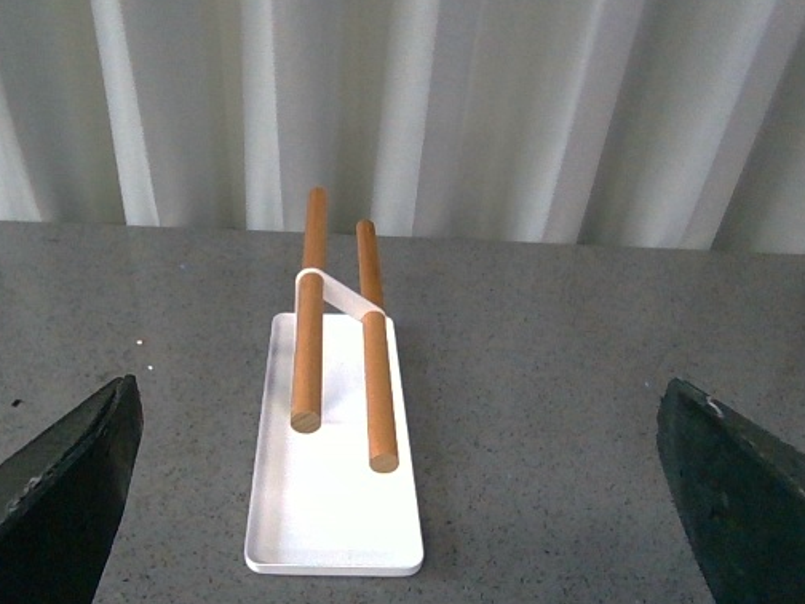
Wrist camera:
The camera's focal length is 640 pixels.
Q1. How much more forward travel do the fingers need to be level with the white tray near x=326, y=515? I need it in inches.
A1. 7.6

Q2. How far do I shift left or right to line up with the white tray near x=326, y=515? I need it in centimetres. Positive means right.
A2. -1.4

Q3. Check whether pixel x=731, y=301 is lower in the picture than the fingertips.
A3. no

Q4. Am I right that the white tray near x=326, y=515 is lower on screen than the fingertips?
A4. yes

